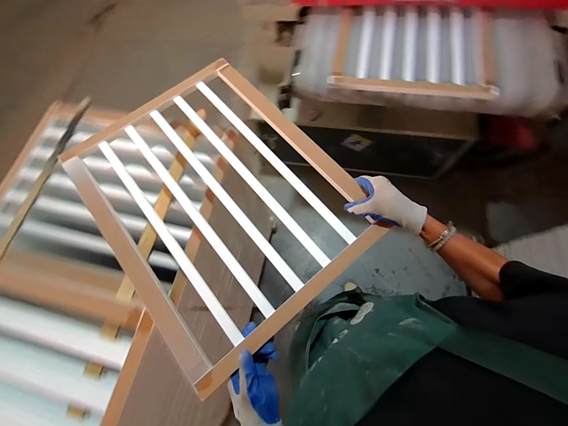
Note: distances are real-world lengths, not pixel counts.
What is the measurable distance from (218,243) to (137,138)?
0.34 m

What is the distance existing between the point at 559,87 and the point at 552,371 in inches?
38.00

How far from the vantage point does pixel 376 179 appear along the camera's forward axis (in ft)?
1.61

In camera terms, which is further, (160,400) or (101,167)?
(101,167)

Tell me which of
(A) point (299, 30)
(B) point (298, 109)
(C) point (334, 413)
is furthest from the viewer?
(B) point (298, 109)

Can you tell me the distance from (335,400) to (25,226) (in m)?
0.86

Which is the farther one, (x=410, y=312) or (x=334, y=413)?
(x=410, y=312)

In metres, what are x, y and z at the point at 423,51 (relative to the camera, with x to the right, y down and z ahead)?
(0.448, -0.521, 0.815)

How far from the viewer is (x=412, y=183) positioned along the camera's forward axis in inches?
59.90

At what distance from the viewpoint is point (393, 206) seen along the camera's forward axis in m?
0.47

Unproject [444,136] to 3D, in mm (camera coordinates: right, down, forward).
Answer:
(762, -364, 1199)

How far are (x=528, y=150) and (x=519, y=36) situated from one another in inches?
18.99

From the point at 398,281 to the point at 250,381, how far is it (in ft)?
4.28

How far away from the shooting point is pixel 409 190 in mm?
1557

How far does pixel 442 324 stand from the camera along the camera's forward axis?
0.26 m

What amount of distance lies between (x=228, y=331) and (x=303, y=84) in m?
0.79

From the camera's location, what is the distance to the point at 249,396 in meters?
0.38

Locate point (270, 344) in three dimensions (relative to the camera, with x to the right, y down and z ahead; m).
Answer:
(-0.023, 0.231, 0.445)

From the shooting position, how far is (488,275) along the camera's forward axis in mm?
400

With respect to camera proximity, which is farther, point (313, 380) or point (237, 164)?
point (237, 164)

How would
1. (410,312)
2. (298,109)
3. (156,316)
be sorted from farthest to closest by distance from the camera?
(298,109), (156,316), (410,312)

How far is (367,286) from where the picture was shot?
1.49m

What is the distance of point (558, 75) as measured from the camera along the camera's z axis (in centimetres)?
75.4
